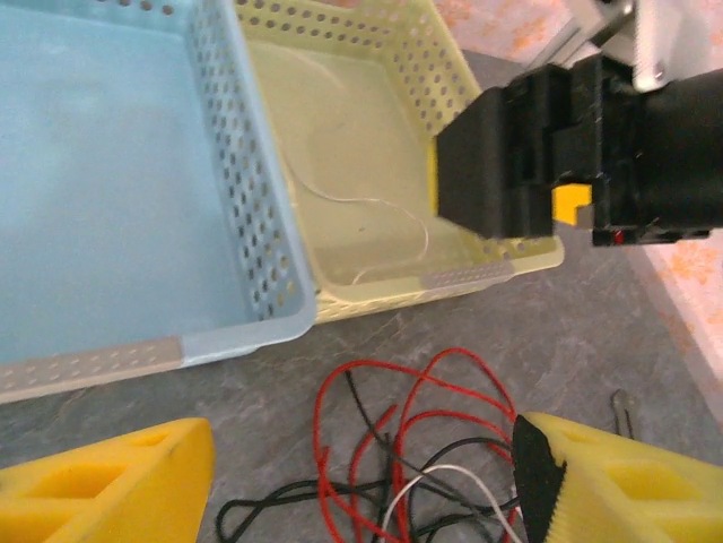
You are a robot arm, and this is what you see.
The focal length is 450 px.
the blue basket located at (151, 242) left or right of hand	left
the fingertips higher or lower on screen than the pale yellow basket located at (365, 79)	lower
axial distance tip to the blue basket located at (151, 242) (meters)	0.184
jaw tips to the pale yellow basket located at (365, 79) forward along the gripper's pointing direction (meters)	0.417
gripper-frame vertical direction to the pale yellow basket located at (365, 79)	up
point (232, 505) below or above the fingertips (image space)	below
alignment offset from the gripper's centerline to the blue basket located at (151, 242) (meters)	0.130 to the left; 0.031 down
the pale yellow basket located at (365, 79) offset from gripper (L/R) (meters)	0.002 to the right
